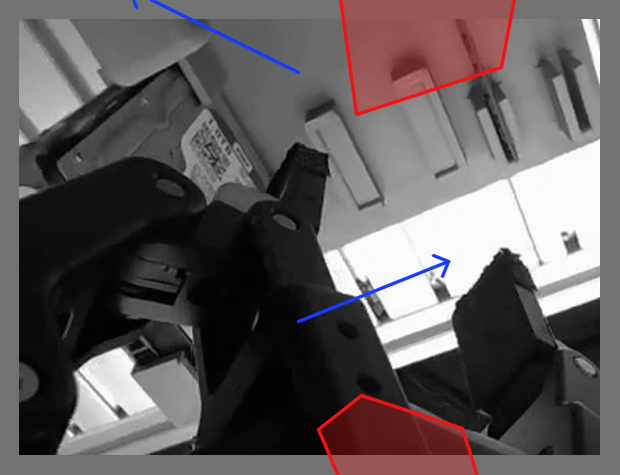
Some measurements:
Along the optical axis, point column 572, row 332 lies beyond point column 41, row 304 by 1.252 metres.
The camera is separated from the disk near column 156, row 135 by 0.232 metres.
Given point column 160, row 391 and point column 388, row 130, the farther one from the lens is point column 388, row 130.
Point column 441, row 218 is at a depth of 0.343 metres.
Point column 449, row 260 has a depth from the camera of 0.355 metres.
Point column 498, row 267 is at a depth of 0.144 metres.
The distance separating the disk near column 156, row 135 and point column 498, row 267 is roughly 0.139 metres.
